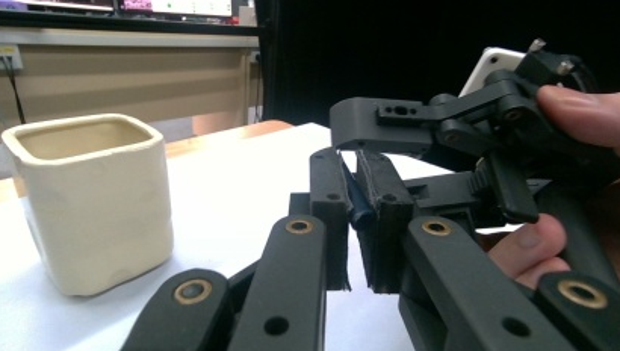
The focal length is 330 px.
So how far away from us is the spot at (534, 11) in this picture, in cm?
84.7 centimeters
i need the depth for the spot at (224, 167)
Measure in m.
0.446 meters
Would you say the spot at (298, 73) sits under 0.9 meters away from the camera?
no
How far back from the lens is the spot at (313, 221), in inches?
3.0 inches
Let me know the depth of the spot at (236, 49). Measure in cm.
178.0 centimeters
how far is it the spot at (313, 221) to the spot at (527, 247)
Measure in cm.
10.0 centimeters
